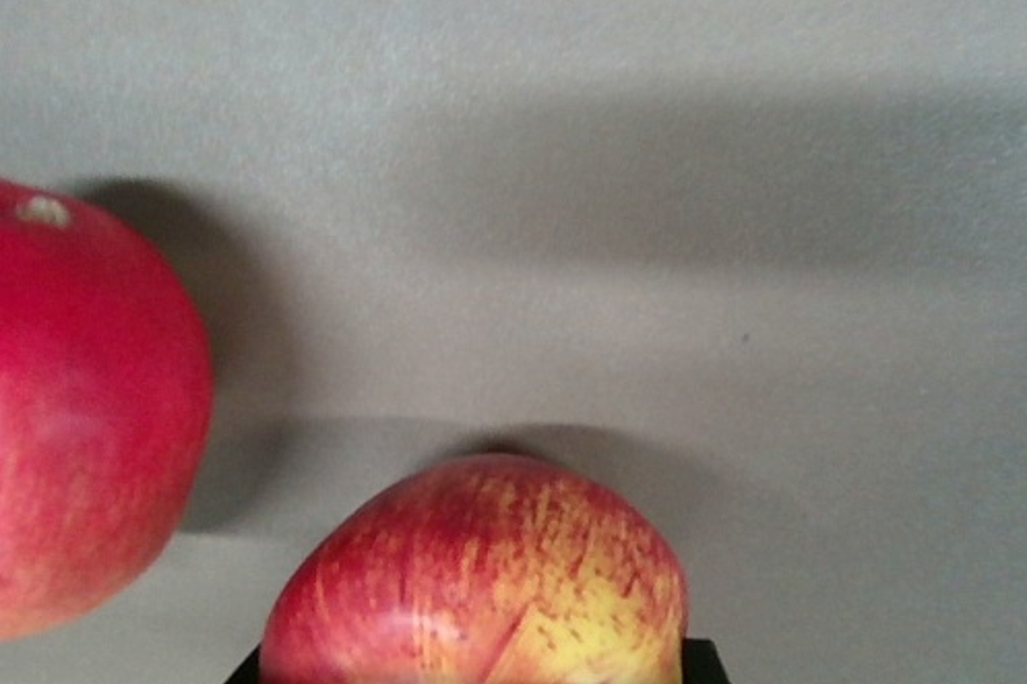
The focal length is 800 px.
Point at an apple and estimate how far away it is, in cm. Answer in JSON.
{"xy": [472, 654], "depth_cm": 11.6}
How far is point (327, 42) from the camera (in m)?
0.151
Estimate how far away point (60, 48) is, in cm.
15.5
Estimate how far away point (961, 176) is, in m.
0.149
